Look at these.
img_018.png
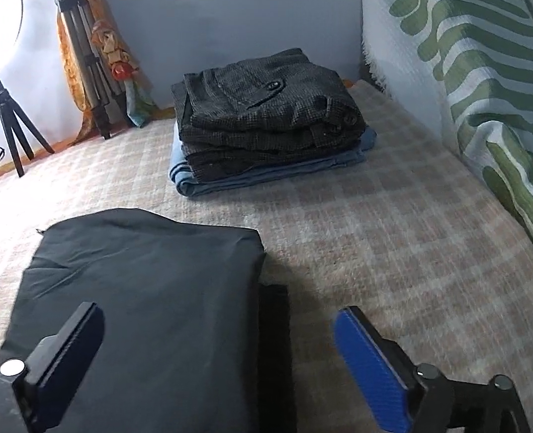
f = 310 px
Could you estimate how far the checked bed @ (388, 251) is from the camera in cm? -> About 25 cm.
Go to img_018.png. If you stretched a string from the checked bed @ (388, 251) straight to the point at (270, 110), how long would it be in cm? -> Estimated: 18 cm.
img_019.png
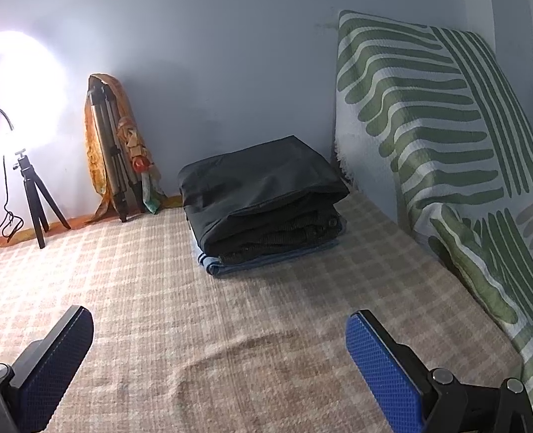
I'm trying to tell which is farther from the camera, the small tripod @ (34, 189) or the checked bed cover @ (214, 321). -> That would be the small tripod.
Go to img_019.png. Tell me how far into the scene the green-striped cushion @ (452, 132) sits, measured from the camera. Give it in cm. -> The depth is 56 cm.
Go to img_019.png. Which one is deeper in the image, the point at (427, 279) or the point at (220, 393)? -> Probably the point at (427, 279).
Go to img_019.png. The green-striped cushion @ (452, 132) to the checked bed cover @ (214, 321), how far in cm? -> Around 60 cm, point to point.
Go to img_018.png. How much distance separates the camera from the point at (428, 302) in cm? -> It's roughly 21 cm from the lens.
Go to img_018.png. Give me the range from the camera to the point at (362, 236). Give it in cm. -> 27 cm.
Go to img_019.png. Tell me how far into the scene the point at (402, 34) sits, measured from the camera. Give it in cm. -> Around 58 cm.
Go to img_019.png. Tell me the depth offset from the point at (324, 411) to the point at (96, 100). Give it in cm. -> Close to 24 cm.
